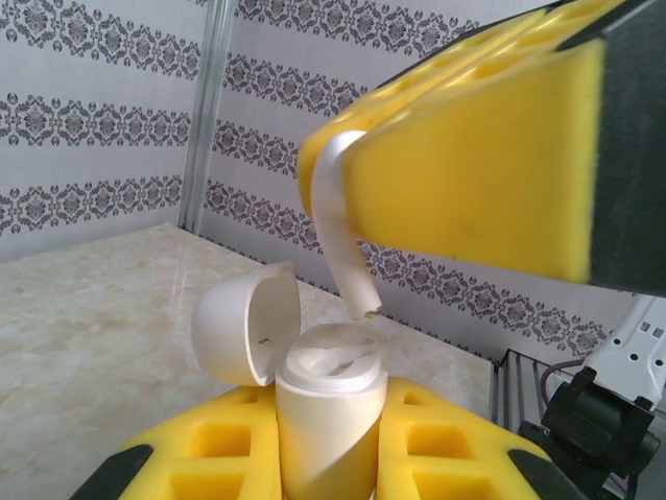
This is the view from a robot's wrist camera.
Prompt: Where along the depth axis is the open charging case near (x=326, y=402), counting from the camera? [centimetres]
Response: 6.8 centimetres

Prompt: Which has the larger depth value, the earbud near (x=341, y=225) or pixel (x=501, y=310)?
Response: pixel (x=501, y=310)

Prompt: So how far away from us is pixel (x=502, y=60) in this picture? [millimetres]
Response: 70 millimetres

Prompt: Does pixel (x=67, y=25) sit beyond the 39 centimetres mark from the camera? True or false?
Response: true

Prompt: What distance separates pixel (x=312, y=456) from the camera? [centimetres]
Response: 7.0 centimetres

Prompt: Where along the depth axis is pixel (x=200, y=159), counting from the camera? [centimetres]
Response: 89.4 centimetres

